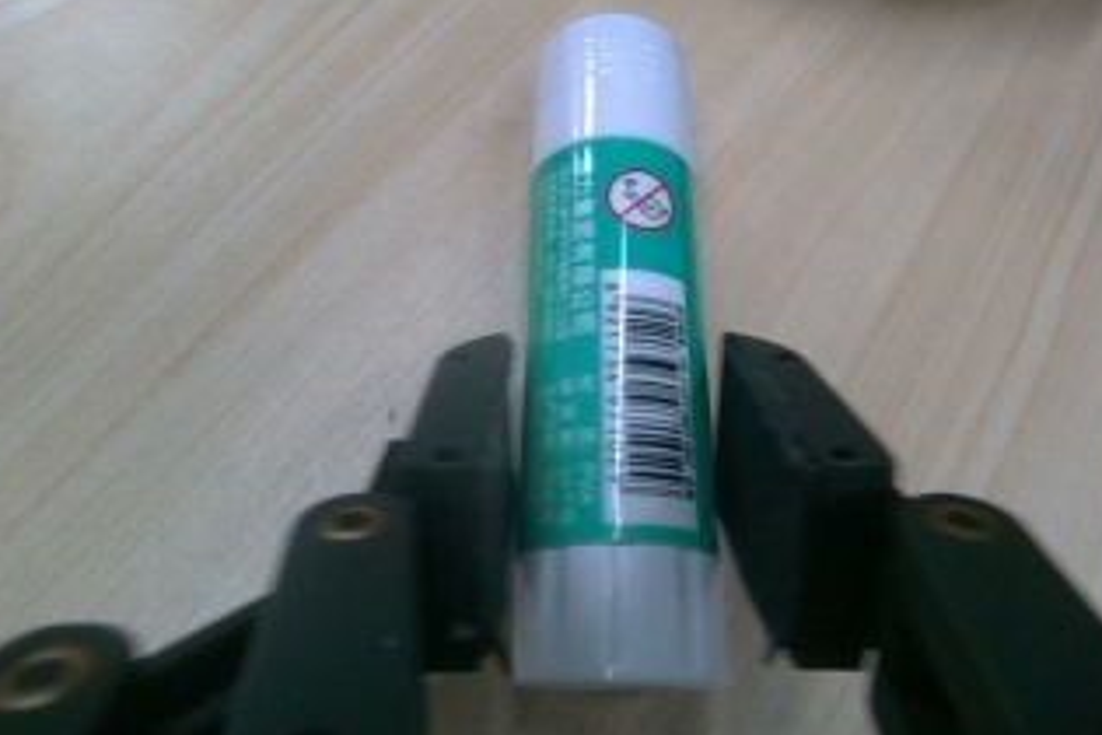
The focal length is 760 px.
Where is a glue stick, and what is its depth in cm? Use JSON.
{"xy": [617, 610], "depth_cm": 7.6}
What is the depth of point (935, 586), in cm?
6.0
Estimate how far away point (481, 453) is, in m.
0.074
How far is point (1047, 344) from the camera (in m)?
0.133
